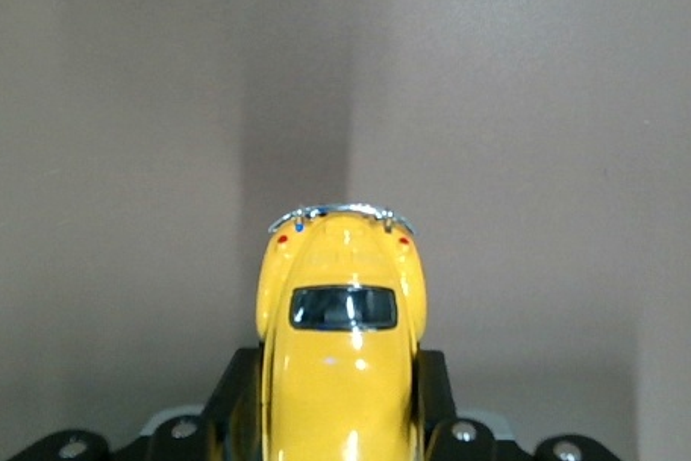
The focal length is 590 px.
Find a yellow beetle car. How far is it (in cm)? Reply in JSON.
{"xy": [341, 304], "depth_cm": 14.3}
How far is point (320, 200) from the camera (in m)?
0.272
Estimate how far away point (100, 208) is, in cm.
26.8
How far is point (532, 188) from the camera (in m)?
0.276
